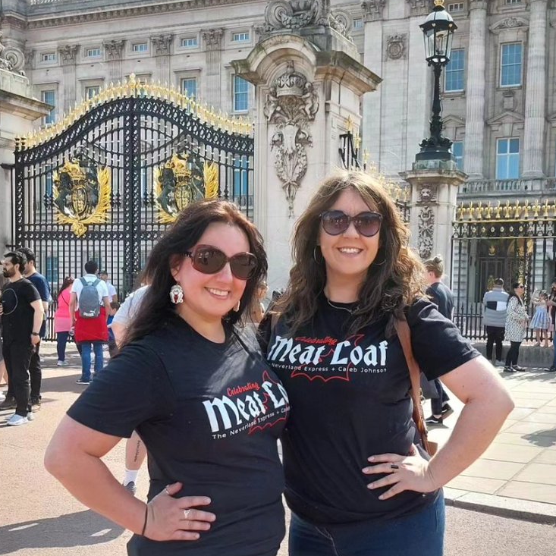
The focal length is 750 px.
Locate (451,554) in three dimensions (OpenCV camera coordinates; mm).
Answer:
(1132, 1783, 4933)

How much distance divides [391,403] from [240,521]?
56 cm

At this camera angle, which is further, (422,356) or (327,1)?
(327,1)

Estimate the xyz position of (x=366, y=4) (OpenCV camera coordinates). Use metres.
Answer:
(4.53, -14.00, 37.09)

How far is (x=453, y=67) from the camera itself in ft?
120

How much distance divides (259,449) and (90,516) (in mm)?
3935

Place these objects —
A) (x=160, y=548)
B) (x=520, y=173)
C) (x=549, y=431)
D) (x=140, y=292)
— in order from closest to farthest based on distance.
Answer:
(x=160, y=548) → (x=140, y=292) → (x=549, y=431) → (x=520, y=173)

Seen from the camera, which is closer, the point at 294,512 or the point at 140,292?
the point at 294,512

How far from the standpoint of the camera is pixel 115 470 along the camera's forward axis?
6.86 metres

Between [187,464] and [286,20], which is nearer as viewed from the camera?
[187,464]

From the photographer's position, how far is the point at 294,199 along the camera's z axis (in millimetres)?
10317

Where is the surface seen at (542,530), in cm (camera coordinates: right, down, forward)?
(189, 180, 536)

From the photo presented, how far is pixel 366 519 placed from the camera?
227 centimetres

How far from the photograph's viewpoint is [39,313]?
8.68 m

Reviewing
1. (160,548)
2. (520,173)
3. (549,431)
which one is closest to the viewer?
(160,548)

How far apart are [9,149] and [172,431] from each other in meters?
13.3

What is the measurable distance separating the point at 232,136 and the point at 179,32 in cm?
3579

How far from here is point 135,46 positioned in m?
46.3

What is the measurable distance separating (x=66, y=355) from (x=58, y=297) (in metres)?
1.12

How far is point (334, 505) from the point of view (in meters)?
2.29

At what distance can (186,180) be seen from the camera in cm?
1305

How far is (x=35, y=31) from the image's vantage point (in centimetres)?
4834

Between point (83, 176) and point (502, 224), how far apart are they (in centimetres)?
788
